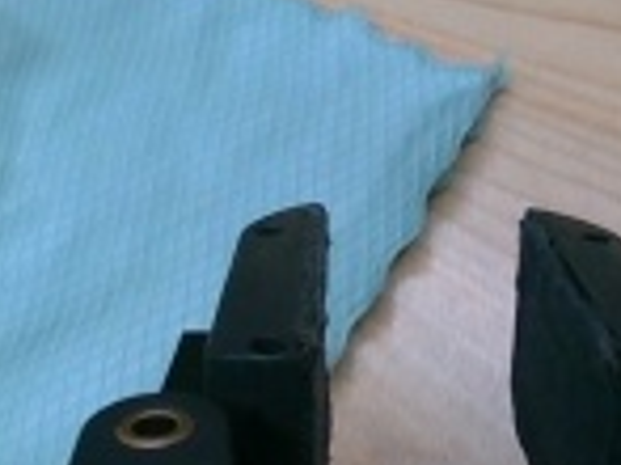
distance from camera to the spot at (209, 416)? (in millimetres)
70 mm, roughly.
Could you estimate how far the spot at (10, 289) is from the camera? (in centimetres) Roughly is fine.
That's 17 cm.
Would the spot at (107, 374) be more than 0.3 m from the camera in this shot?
No
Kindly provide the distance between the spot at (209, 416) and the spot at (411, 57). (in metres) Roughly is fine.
0.12 m or so.
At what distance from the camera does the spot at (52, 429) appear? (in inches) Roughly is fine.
6 in.
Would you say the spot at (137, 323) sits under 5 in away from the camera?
No
